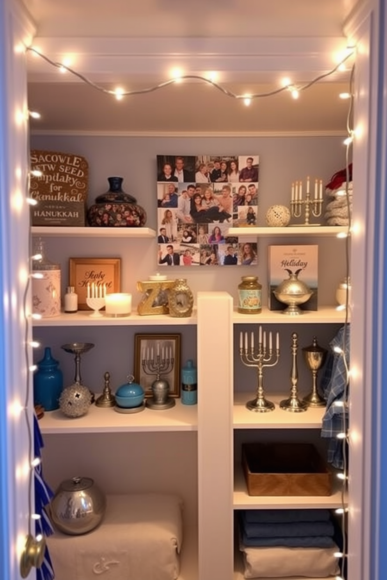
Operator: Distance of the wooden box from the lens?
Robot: In this image, the depth of the wooden box is roughly 8.3 feet.
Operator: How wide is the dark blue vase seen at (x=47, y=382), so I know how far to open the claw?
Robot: The true width of the dark blue vase seen at (x=47, y=382) is 0.3 feet.
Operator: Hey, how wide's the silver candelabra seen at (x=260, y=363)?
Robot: Measured across, the silver candelabra seen at (x=260, y=363) comes to 0.4 feet.
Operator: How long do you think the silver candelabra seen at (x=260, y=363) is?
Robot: The maximum extent of the silver candelabra seen at (x=260, y=363) is roughly 1.0 feet.
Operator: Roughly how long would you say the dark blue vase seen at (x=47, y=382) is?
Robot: Based on the photo, the length of the dark blue vase seen at (x=47, y=382) is estimated at 0.7 feet.
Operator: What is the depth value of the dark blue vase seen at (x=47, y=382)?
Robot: The distance from the camera to the dark blue vase seen at (x=47, y=382) is 8.0 feet.
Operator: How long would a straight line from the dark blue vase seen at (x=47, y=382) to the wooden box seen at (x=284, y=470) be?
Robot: The wooden box seen at (x=284, y=470) lies at a distance from the dark blue vase seen at (x=47, y=382) of about 3.0 feet.
